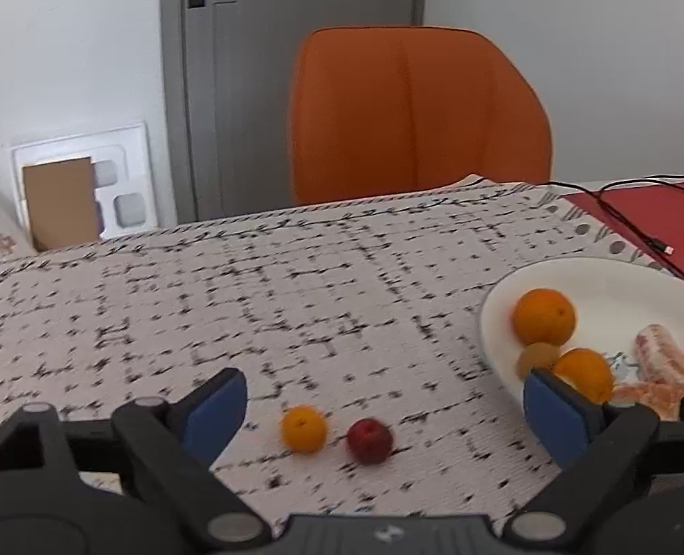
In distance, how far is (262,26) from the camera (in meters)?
1.49

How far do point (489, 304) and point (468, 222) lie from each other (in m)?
0.18

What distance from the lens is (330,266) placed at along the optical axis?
1.373ft

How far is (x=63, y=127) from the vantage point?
142.4 cm

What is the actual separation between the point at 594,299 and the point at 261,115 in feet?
4.79

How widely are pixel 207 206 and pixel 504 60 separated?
3.834ft

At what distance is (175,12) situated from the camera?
1.37m

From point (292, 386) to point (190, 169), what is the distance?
1478 mm

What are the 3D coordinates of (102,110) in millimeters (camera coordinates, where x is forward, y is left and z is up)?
(1449, 764, 510)

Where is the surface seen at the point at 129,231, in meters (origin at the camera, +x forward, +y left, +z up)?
(1.638, 0.716, 0.146)

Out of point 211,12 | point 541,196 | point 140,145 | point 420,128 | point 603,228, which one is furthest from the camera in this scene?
point 140,145

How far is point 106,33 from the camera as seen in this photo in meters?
1.33

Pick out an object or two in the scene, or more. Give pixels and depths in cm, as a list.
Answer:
- desk (114, 303): 37.4 cm
- small red fruit (369, 439): 25.3 cm
- white plate (623, 282): 35.3 cm

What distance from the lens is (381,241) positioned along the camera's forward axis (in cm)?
45.6

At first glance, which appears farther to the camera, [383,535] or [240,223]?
[240,223]

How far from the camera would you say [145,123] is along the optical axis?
4.978ft

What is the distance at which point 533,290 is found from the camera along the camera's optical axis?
1.064ft

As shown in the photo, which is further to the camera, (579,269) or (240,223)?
(240,223)
